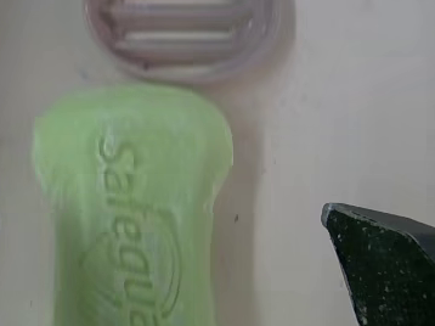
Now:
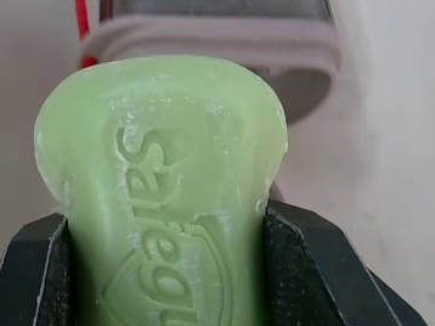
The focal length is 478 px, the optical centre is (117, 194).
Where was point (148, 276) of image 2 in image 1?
moved
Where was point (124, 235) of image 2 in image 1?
moved
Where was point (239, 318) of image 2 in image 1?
moved
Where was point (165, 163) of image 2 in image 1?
moved
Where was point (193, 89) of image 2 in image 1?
moved
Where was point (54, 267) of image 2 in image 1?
on the gripper
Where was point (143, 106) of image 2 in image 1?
moved
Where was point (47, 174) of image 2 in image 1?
moved
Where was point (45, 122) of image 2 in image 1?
moved
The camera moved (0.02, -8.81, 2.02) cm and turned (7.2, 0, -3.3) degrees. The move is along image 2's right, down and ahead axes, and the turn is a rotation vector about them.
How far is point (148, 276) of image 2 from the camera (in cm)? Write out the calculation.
Match in image 1: it moved, so can't triangulate
Depth ≈ 8.1 cm
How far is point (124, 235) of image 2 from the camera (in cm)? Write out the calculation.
Match in image 1: it moved, so can't triangulate
Depth ≈ 8.3 cm
